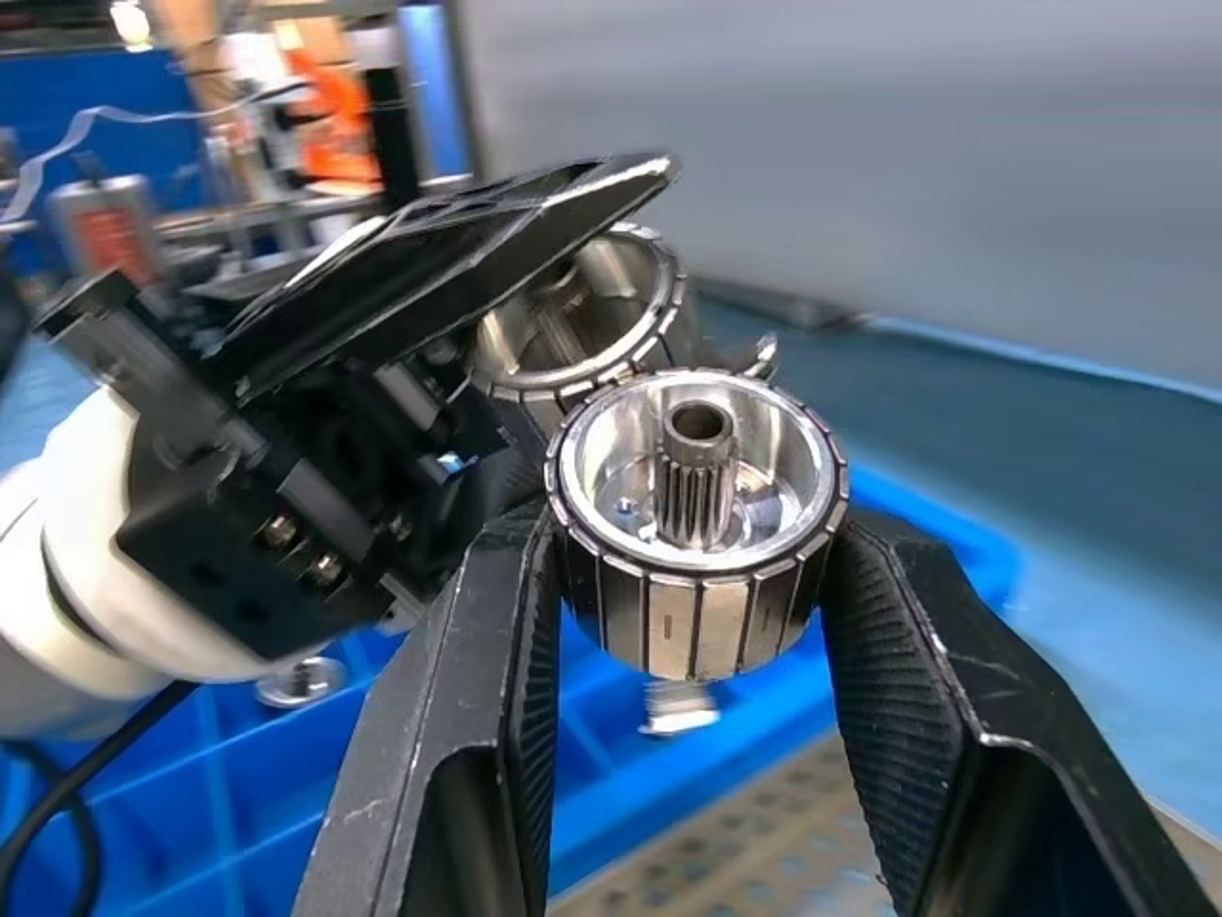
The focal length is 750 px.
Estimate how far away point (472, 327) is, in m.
0.12
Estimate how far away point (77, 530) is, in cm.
12.0
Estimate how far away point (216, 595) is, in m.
0.12
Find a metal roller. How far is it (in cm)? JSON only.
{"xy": [697, 486], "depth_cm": 8.4}
